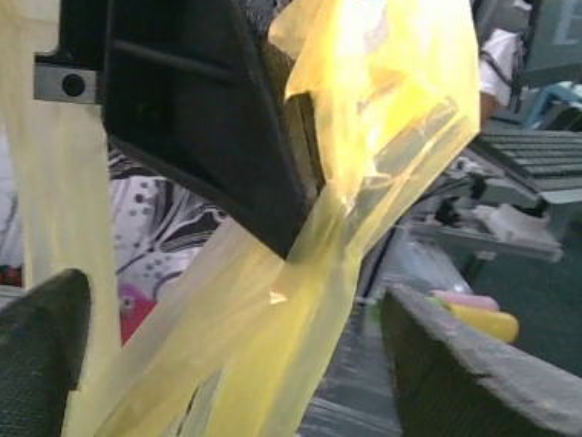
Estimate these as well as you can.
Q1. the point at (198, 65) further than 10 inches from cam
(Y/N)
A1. N

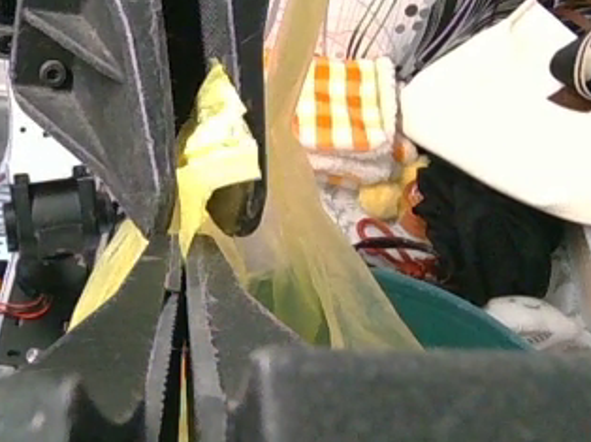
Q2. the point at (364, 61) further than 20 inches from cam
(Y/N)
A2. Y

